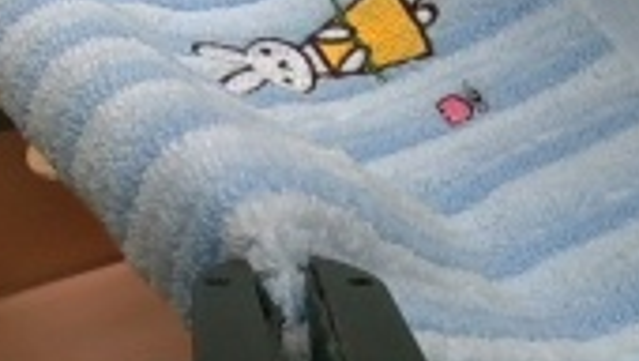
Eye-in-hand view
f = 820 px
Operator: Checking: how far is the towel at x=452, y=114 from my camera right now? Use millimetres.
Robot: 189
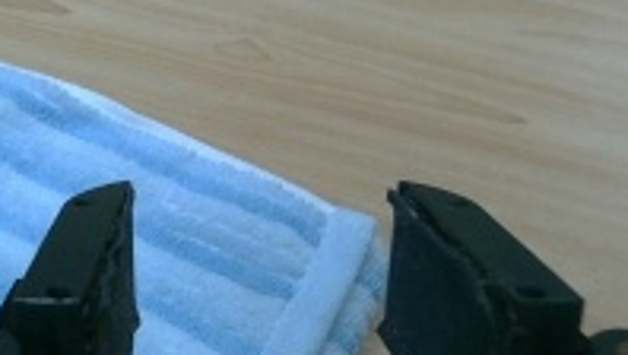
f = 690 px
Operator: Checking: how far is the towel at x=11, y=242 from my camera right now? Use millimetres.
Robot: 179
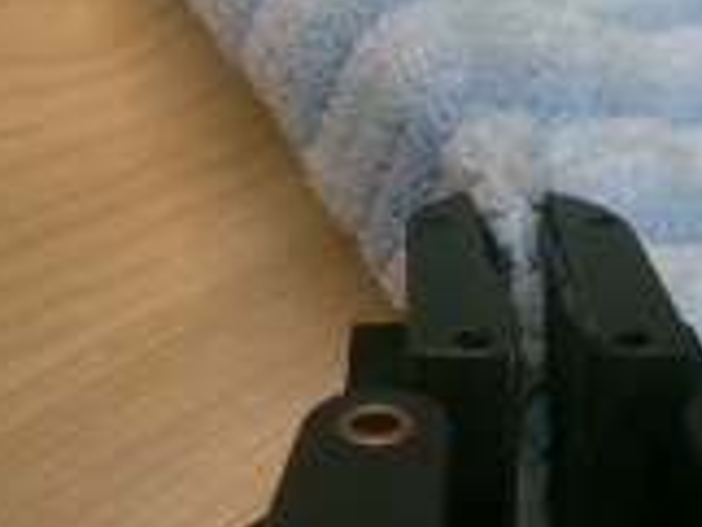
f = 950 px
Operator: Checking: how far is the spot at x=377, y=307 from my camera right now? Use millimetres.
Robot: 130
